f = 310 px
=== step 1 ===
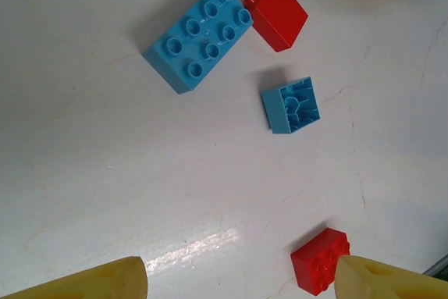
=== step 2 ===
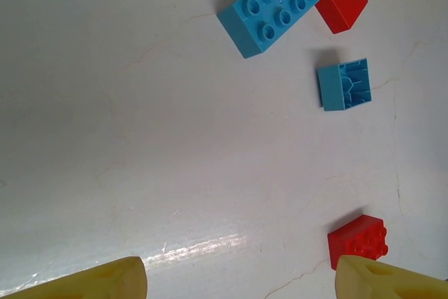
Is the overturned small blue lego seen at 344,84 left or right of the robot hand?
right
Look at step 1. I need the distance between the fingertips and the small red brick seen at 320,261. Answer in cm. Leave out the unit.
16.5
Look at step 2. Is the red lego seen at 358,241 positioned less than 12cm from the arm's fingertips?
no
